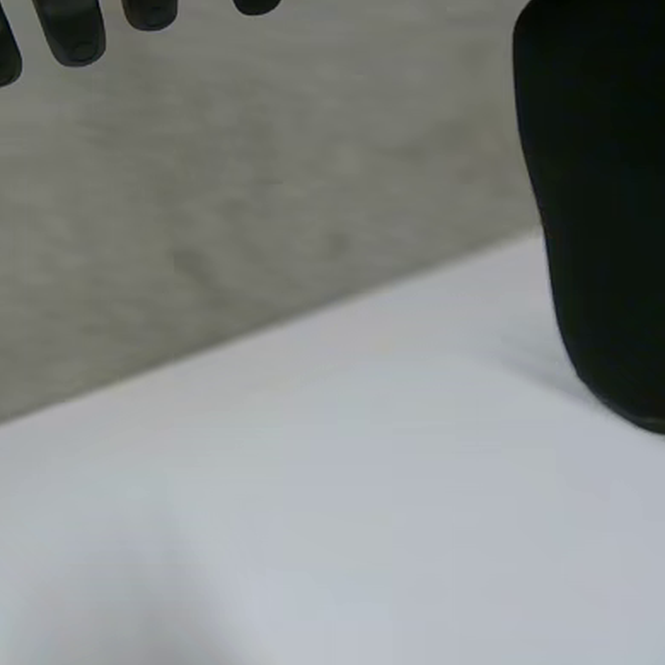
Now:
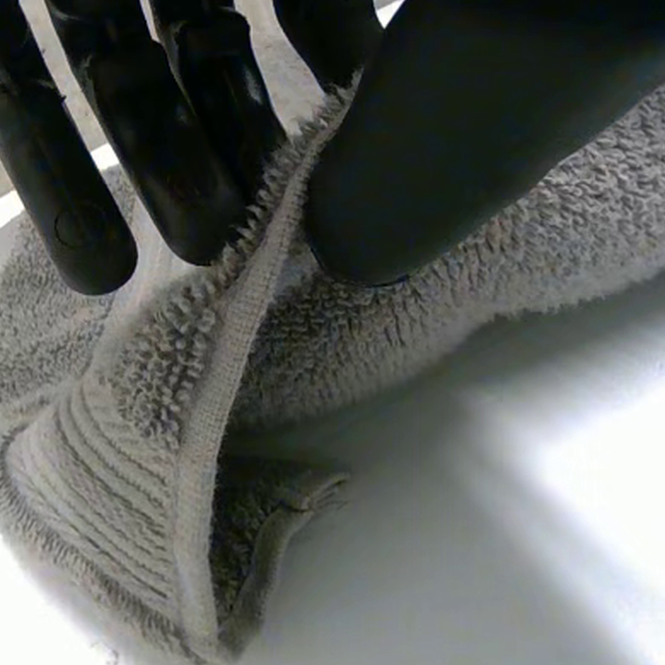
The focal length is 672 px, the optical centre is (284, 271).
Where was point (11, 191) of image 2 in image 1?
out of view
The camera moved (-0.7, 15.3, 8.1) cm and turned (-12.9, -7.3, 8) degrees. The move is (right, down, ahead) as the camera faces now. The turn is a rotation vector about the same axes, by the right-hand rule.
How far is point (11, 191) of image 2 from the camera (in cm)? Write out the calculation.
Match in image 1: out of view, so can't triangulate
Depth by eye ~ 64.0 cm
